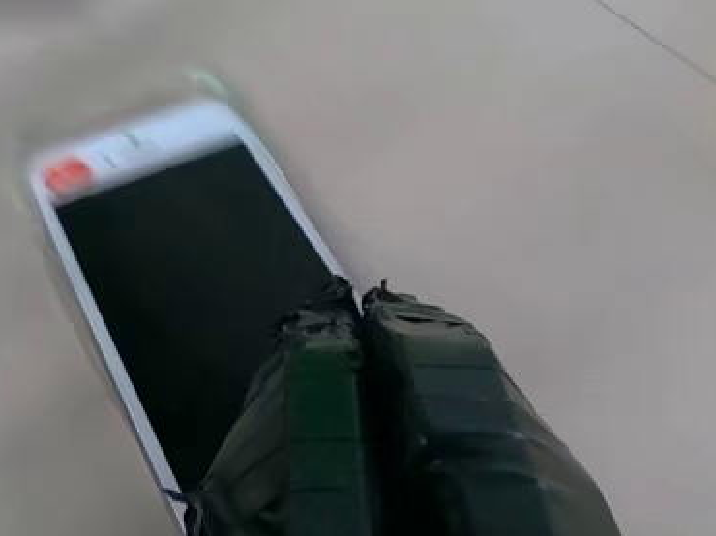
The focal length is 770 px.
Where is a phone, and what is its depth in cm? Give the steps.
Position in the image: (128, 184)
Endpoints: (91, 334), (312, 226)
Apparent size = sqrt((312 - 91)**2 + (334 - 226)**2) = 246 px
Physical size ~ 5.7 cm
Depth = focal length * physical size / apparent size = 770 * 5.7 / 246 = 17.8 cm
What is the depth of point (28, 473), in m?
0.154
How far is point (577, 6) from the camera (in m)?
0.231
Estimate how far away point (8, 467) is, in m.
0.154
